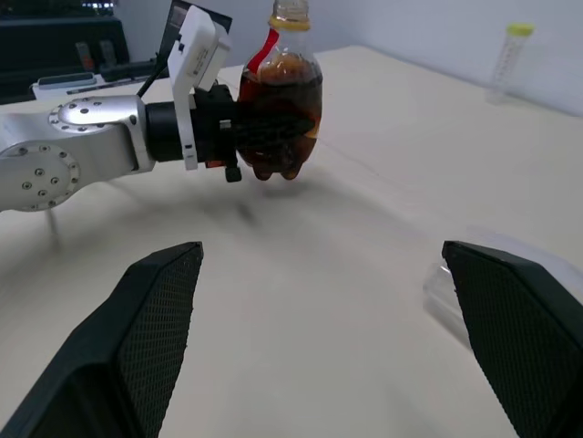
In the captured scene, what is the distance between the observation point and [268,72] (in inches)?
10.88

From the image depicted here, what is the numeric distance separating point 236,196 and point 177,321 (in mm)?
269

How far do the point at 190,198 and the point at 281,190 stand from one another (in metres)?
0.09

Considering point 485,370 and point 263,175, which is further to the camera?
point 263,175

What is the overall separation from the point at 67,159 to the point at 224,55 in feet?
0.44

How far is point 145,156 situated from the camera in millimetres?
287

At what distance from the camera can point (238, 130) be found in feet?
0.96

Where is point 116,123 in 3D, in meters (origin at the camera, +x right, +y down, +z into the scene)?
(-0.129, -0.071, 0.264)

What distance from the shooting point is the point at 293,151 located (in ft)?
1.06

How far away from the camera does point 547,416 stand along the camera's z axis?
2.48 inches

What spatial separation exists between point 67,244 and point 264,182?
0.18 m

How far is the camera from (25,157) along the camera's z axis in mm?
236

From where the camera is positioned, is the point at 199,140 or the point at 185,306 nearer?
the point at 185,306

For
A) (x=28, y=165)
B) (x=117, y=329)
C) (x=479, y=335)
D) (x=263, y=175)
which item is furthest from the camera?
(x=263, y=175)

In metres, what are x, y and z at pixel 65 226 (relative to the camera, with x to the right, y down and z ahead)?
(-0.192, 0.007, 0.303)

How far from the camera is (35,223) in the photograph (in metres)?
0.31

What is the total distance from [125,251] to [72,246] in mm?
44

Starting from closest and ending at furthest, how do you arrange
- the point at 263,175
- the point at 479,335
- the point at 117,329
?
the point at 117,329, the point at 479,335, the point at 263,175

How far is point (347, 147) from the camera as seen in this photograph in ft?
1.42

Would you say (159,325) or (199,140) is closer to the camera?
(159,325)

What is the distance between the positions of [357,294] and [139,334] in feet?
0.70

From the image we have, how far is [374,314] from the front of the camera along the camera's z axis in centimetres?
24.6

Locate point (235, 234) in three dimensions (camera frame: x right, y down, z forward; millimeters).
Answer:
(-45, 13, 303)
